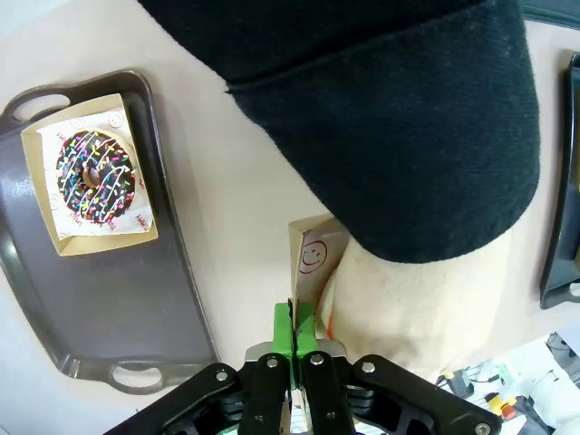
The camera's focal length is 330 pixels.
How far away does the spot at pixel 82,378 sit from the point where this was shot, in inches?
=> Estimated at 15.7 inches.
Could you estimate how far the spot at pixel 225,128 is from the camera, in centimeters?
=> Depth: 30.2 centimeters.
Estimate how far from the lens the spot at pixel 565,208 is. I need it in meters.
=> It's 0.336 meters away.
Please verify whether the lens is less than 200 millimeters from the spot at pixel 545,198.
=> no
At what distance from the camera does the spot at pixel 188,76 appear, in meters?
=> 0.281 meters from the camera.
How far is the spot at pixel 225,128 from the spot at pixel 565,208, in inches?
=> ~17.6 inches
